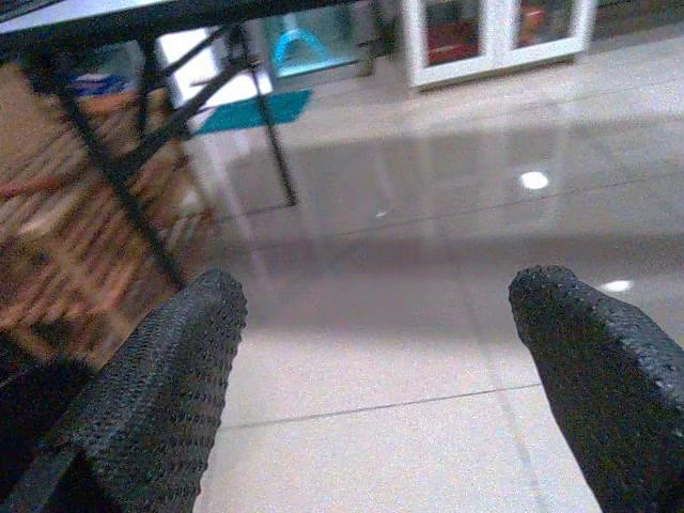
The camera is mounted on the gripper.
Guess how far the surface at x=188, y=496 is from the lens. Give it in mm. A rough figure will do. Tell me briefly. 73 mm from the camera.
Range to the surface at x=234, y=308? Give it in mm. A rough figure will do. Tell me briefly. Maybe 93 mm.
Between the surface at x=120, y=127 and the surface at x=146, y=376, which is further from where the shot was taken? Tell me briefly. The more distant is the surface at x=120, y=127.
Length of the straight line joining the surface at x=188, y=496 and the surface at x=120, y=127? Give it in mm. A rough figure will do. Tell me briefly. That's roughly 1025 mm.
